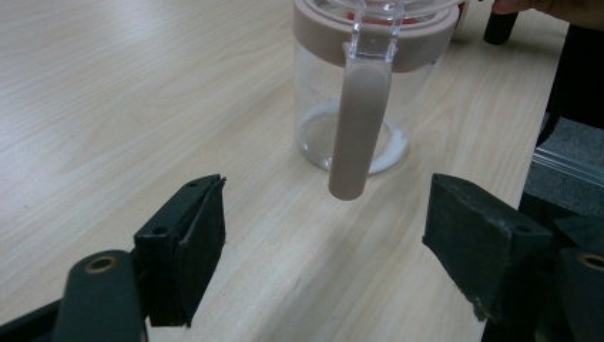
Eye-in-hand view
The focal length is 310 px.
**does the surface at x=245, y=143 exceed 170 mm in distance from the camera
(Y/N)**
Y

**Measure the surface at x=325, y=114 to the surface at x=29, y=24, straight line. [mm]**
around 348 mm

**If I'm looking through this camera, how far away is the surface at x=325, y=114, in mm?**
around 168 mm

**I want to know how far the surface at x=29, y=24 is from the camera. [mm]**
around 315 mm

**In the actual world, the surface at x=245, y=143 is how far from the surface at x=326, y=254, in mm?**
around 97 mm

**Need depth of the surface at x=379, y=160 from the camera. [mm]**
around 192 mm

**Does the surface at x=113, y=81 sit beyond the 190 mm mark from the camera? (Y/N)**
Y

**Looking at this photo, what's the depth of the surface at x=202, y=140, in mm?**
around 215 mm

